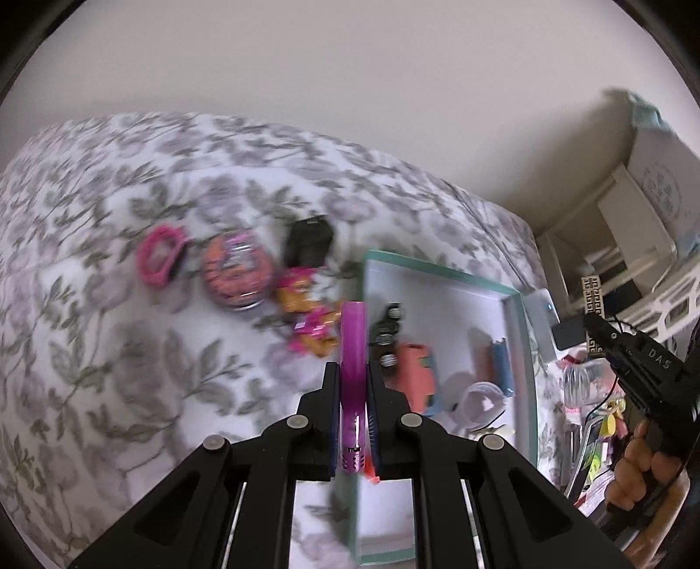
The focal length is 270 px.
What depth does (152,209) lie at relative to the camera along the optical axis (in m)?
0.232

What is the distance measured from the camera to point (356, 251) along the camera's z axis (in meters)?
0.290

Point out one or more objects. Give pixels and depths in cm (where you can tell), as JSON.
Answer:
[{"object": "orange-and-pink figurine", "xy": [309, 319], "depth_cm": 21.8}, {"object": "black block", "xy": [309, 243], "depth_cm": 21.9}, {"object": "teal-rimmed tray", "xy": [516, 304], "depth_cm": 31.6}, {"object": "purple tube", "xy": [352, 346], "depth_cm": 12.0}, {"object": "floral cover", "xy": [110, 263]}, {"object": "round orange case", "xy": [239, 274], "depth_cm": 21.4}]

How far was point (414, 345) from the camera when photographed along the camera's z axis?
239 millimetres

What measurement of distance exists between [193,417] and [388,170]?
0.400 meters

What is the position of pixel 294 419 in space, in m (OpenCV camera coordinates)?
(-0.018, 0.038, 0.080)

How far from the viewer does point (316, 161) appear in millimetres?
333

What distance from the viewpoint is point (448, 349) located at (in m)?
0.274

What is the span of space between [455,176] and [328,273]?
1.095 feet

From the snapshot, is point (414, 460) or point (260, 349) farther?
point (260, 349)

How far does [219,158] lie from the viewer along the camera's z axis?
11.35 inches

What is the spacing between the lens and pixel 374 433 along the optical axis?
0.083 m

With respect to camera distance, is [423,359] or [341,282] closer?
[423,359]

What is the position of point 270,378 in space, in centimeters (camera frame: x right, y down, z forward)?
(-6.6, 6.5, 21.1)

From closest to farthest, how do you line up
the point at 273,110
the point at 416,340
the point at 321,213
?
the point at 416,340 < the point at 321,213 < the point at 273,110

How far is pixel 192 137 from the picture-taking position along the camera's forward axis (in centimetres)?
29.0

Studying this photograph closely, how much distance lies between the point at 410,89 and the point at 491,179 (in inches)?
9.22
